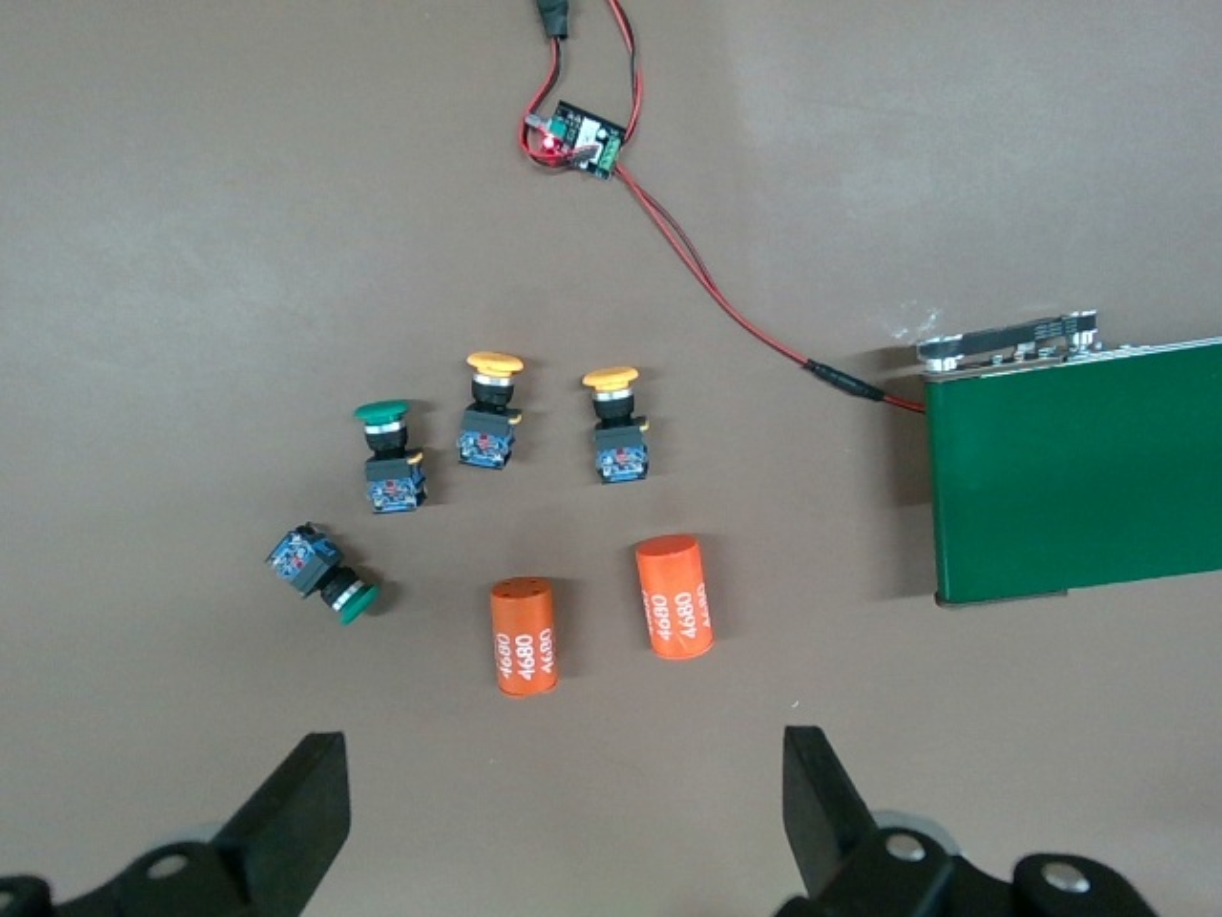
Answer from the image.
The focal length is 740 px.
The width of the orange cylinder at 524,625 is 0.042 m.
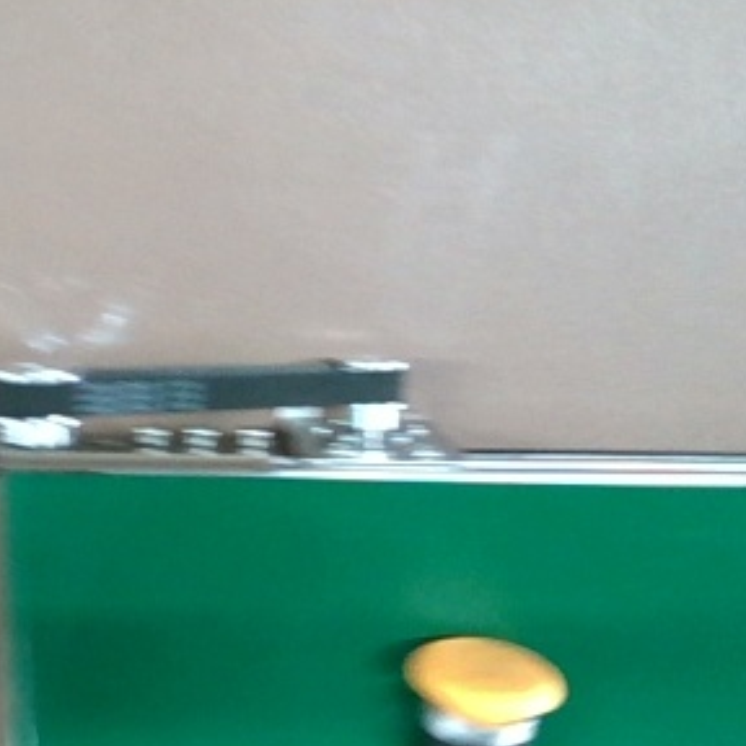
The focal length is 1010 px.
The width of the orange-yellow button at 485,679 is 0.024 m.
